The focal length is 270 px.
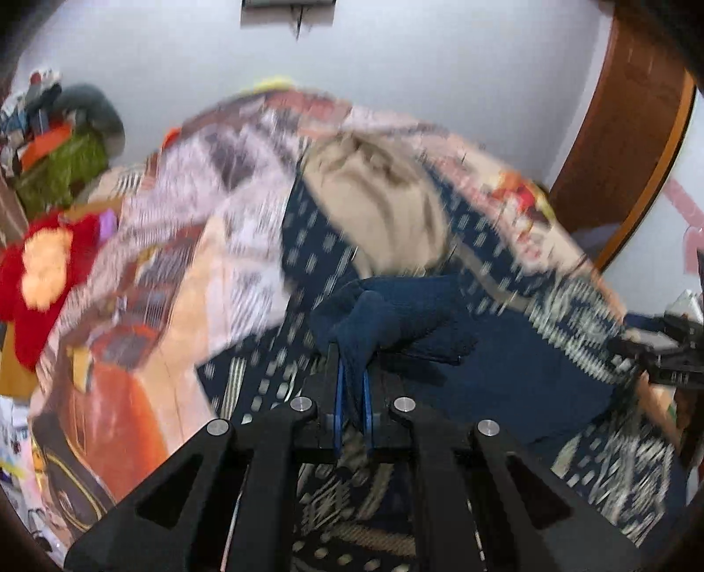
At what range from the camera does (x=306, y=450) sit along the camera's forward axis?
6.4cm

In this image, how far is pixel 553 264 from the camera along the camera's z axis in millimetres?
310

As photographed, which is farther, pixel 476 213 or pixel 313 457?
pixel 476 213

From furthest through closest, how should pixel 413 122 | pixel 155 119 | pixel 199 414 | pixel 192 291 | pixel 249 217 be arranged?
pixel 155 119 > pixel 413 122 > pixel 249 217 > pixel 192 291 > pixel 199 414

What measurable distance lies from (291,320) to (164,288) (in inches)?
5.84

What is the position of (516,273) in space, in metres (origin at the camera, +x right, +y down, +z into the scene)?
(0.187, -0.012, 0.269)

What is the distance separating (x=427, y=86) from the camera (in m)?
1.13

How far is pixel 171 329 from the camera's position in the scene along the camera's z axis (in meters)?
0.23

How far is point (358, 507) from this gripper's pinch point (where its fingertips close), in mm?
127

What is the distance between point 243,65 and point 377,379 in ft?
4.59

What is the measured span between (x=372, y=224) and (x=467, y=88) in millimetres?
1490

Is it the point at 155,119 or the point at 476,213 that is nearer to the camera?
the point at 476,213

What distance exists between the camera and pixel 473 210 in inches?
11.83

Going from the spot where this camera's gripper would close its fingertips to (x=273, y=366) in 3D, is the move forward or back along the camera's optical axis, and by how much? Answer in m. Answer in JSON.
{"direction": "forward", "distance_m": 0.106}

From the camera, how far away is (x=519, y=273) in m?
0.27

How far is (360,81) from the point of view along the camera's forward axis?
1073 mm

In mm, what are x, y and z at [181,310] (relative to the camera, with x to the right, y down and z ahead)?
(-179, 29, 241)

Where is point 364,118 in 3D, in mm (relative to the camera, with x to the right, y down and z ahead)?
(26, -376, 533)

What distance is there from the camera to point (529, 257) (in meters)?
0.31

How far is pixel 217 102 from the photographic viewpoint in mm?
976

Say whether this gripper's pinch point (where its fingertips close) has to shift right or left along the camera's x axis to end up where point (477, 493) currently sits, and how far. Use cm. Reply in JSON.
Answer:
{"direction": "right", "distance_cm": 3.4}

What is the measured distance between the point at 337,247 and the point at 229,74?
49.47 inches

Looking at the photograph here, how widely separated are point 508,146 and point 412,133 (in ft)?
4.95

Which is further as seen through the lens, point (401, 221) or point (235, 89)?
point (235, 89)

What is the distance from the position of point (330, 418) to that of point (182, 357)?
218 millimetres

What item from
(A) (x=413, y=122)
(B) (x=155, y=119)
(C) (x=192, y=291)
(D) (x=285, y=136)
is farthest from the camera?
(B) (x=155, y=119)

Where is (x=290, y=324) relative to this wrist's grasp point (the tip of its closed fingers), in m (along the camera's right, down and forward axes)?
(-0.061, 0.006, 0.127)
